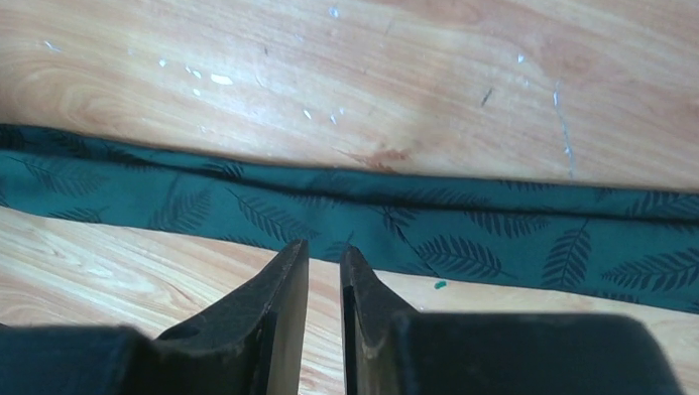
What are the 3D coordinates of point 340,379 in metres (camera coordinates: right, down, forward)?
(-0.005, 0.102, 0.242)

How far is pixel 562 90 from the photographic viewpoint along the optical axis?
0.16 m

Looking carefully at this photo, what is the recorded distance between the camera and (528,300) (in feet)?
0.65

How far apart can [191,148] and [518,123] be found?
139mm

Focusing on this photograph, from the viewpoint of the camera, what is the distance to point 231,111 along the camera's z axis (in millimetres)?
183

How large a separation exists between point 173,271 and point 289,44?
0.450 feet

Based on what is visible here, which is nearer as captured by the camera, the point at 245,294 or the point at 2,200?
the point at 245,294

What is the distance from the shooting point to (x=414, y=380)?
31mm

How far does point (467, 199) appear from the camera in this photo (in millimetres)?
177

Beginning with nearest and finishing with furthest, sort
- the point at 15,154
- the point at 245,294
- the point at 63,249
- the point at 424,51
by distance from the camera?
1. the point at 245,294
2. the point at 424,51
3. the point at 15,154
4. the point at 63,249

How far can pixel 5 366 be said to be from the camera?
31 mm

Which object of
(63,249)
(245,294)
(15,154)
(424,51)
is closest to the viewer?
(245,294)

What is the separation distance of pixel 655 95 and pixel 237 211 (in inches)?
6.61

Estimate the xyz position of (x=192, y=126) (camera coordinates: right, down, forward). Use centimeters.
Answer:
(-7.0, -3.1, 18.9)

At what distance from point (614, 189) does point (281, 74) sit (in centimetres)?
13.6

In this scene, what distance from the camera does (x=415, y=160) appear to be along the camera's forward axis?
178mm

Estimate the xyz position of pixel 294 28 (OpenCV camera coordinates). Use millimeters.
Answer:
(-21, -64, 163)

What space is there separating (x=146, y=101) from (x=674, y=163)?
213 millimetres

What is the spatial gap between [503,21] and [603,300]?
12.7 cm

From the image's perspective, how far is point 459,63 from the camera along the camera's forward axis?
0.16 m

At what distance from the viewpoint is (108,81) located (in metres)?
0.19

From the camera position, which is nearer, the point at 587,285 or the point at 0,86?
the point at 587,285

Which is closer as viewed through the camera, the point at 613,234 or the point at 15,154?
the point at 613,234
